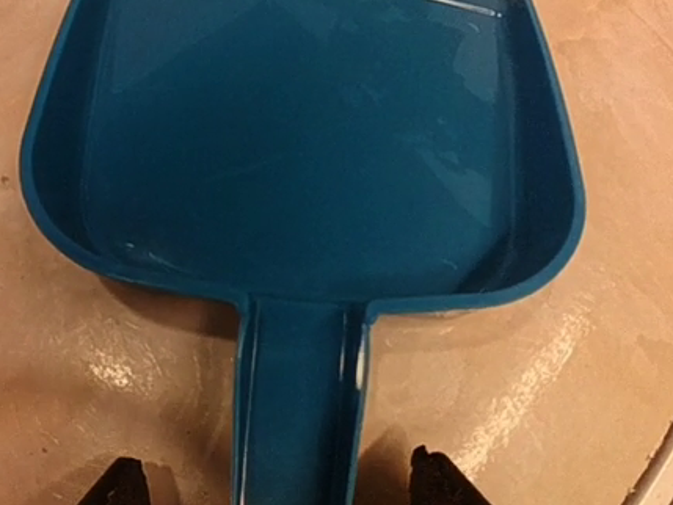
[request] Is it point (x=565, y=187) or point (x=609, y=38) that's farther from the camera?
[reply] point (x=609, y=38)
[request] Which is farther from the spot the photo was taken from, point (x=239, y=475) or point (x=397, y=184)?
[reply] point (x=397, y=184)
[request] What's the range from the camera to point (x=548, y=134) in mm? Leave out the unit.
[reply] 125
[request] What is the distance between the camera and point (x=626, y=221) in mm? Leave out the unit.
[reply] 136
